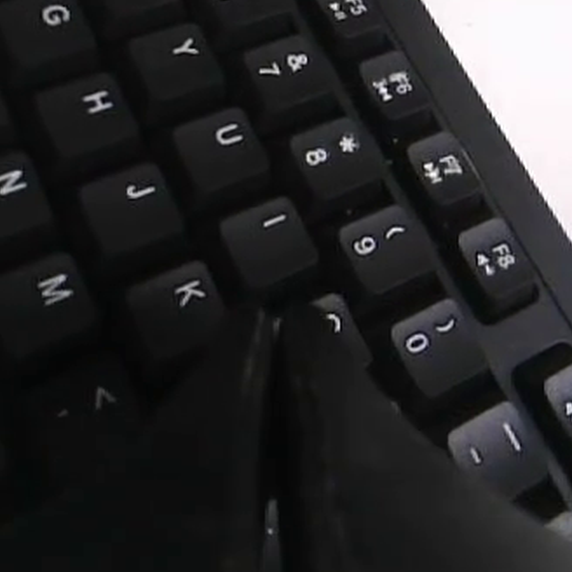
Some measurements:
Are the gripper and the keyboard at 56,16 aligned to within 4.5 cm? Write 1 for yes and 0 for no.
0
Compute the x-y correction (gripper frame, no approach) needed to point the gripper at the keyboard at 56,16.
left: 38 mm; up: 46 mm
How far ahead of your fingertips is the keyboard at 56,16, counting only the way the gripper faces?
56 mm
